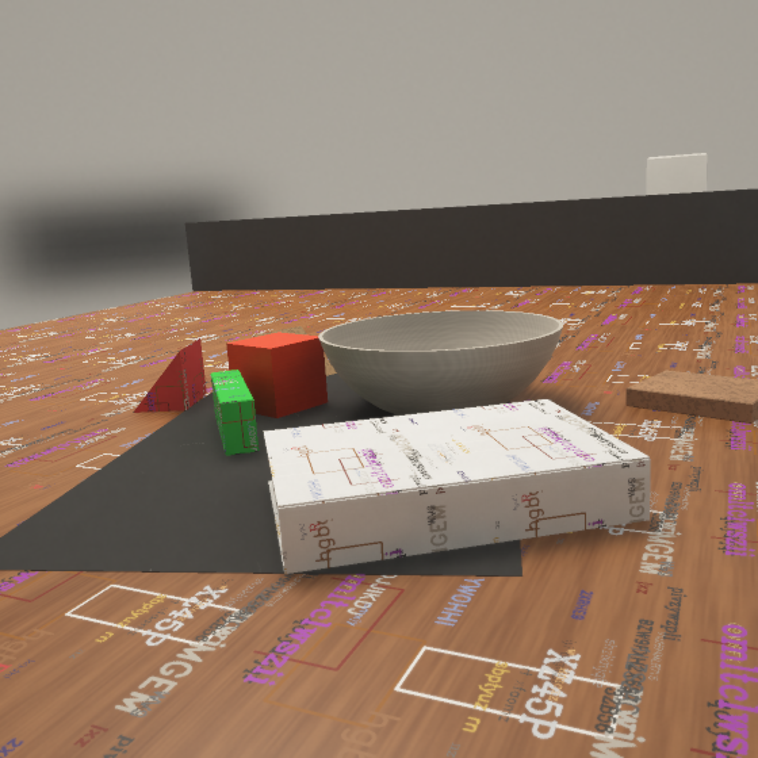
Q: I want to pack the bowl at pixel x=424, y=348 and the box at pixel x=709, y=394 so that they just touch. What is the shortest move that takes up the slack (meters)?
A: about 0.060 m
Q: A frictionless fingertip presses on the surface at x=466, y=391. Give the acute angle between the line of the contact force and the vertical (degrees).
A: about 53°
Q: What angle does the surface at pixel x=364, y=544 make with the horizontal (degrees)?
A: about 90°
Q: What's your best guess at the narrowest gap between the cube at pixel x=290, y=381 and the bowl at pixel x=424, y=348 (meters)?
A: about 0.007 m
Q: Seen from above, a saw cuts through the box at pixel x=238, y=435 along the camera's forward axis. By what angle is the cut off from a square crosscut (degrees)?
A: about 75°
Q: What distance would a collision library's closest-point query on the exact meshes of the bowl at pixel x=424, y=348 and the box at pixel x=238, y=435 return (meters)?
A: about 0.063 m
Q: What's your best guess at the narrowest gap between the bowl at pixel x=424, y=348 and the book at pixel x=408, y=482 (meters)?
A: about 0.042 m
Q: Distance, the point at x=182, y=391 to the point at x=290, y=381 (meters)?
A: about 0.101 m
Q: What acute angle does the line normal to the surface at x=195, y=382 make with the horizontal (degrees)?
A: about 0°
